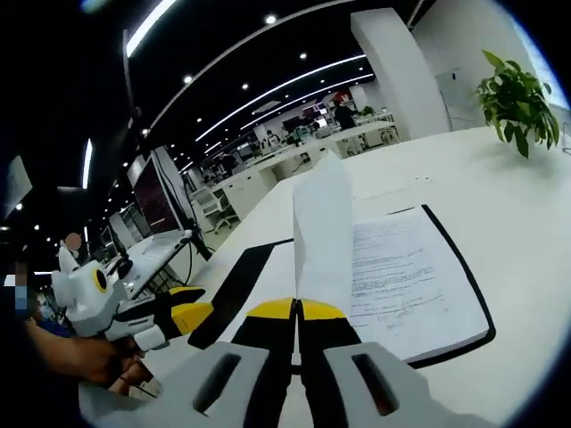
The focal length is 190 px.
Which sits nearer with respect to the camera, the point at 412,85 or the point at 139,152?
the point at 412,85

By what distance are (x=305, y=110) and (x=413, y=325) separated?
5332mm

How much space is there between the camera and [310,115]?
4.561 meters

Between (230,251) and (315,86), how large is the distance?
669.0 cm

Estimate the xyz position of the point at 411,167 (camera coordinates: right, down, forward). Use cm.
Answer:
(40.9, -17.8, 54.0)

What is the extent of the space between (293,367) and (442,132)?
312.8 cm

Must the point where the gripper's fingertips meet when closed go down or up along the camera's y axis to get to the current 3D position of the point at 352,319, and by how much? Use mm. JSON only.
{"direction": "down", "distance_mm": 65}

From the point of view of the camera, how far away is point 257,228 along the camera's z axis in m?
0.641

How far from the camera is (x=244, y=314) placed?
0.299 meters

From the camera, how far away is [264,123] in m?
5.601

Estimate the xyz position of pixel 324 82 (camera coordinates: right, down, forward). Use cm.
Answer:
(107.9, -469.0, 518.2)

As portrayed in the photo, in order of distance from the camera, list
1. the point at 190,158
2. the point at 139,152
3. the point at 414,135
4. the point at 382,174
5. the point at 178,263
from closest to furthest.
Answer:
the point at 382,174, the point at 178,263, the point at 414,135, the point at 139,152, the point at 190,158

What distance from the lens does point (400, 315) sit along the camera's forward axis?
0.573ft

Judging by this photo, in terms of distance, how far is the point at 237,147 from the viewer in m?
5.433

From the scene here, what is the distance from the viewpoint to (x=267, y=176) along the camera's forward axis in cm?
280.3

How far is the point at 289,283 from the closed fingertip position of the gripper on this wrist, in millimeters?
208

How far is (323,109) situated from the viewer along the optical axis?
14.687 feet

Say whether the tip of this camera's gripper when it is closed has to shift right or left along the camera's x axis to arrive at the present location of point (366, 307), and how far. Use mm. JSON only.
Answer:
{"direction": "right", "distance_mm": 90}

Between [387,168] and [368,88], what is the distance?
682.2cm

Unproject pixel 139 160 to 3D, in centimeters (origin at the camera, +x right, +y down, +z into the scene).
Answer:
(-374.0, -143.7, 330.1)

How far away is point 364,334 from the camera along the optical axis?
177mm

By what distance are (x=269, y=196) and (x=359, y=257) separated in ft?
2.353

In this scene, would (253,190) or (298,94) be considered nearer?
(253,190)

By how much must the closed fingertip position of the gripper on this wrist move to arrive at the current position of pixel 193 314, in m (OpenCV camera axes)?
(-0.104, 0.034, 0.026)

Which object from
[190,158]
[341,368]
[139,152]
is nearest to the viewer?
[341,368]

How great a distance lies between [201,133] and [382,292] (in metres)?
6.180

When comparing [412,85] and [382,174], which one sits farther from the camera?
[412,85]
